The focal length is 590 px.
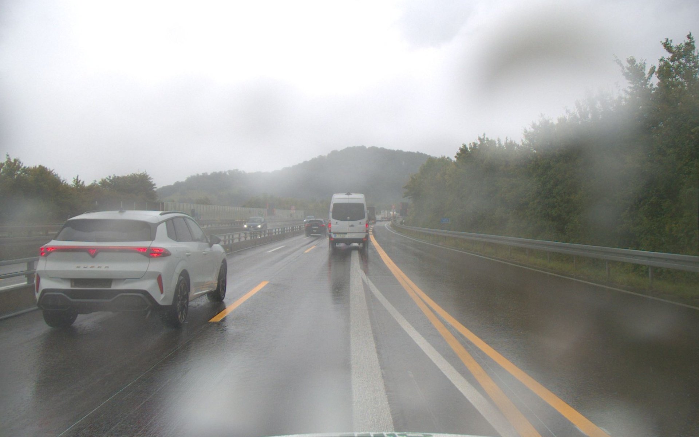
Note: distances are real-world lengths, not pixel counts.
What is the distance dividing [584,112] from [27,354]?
25084mm

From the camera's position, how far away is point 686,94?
18386mm

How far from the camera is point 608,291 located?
48.9ft

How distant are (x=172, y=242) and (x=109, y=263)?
2.46 ft

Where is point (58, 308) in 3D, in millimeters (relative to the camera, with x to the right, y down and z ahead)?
(-3424, 1024, 6775)

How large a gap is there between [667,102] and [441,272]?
19.9 meters

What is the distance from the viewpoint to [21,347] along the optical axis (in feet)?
22.3

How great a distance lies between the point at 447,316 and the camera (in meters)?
9.15

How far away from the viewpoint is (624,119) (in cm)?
2198

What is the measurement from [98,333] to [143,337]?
1.67 feet

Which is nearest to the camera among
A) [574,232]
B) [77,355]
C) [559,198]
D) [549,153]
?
[77,355]

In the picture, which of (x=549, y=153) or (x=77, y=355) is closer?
(x=77, y=355)

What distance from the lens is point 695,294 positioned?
11658mm

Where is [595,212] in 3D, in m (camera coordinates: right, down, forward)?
(9.75, -0.11, 23.83)

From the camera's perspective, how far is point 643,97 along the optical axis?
18719 mm

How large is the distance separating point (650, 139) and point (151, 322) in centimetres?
1880

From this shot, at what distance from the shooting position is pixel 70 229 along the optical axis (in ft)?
22.7

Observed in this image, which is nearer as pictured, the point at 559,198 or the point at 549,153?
the point at 559,198

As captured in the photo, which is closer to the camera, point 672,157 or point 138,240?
point 138,240

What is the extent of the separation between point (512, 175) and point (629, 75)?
53.0 ft

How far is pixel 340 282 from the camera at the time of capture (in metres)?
27.8

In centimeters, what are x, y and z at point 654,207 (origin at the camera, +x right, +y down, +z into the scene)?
(1025, -26, 2010)

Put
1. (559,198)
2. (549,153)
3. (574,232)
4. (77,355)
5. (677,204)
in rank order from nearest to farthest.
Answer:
(77,355) → (677,204) → (574,232) → (559,198) → (549,153)
